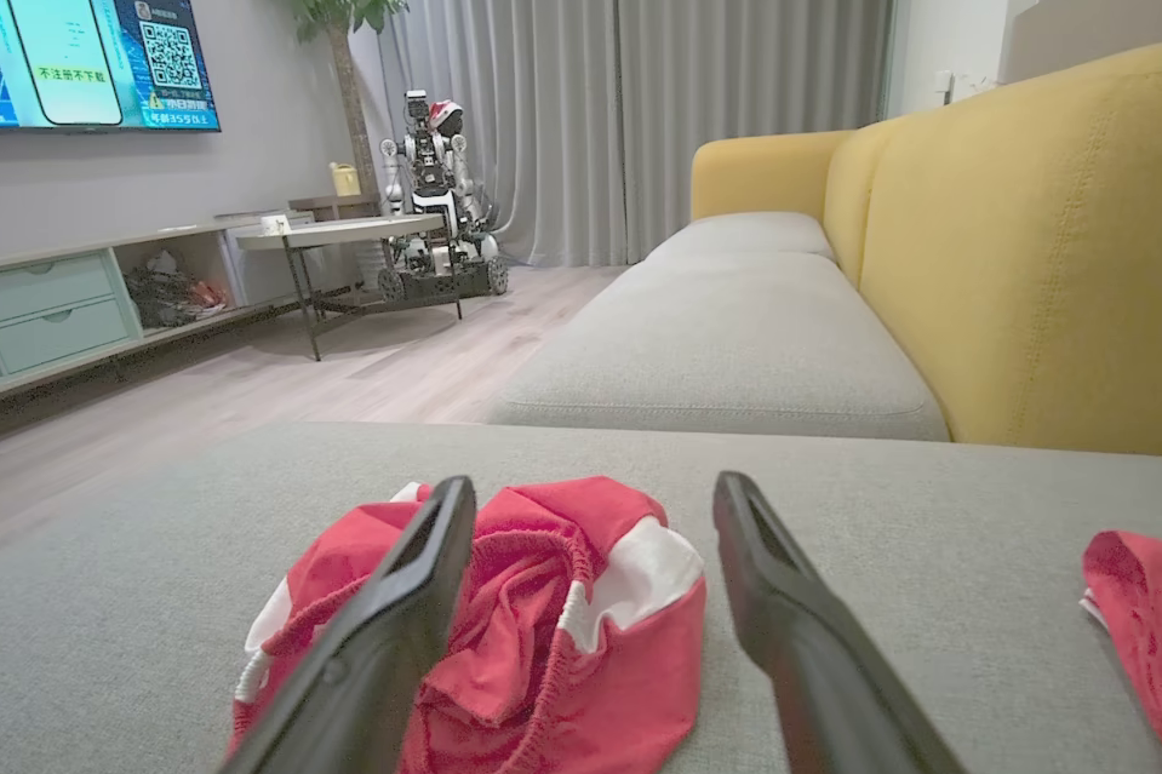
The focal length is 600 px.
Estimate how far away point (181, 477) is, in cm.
53.5
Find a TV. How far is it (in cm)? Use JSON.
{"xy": [10, 43], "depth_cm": 186.9}
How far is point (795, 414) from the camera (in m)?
0.67
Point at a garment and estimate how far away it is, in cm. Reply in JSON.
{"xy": [554, 715], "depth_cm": 22.9}
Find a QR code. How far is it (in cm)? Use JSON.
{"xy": [166, 39], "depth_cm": 239.1}
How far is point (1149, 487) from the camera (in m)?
0.40
